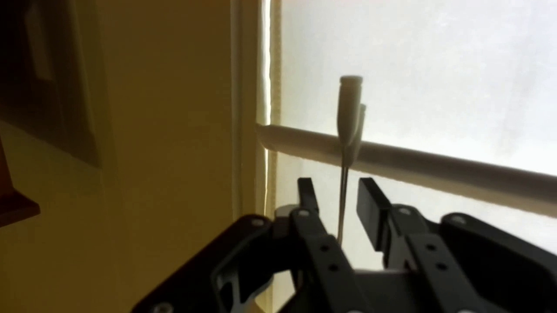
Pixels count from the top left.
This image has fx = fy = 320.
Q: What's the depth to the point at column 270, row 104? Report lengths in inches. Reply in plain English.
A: Approximately 7.8 inches.
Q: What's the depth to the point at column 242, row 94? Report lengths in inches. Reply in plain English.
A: Approximately 7.8 inches.
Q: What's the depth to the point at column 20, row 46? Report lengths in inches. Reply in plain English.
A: Approximately 15.9 inches.
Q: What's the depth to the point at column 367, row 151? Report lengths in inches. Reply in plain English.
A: Approximately 6.5 inches.
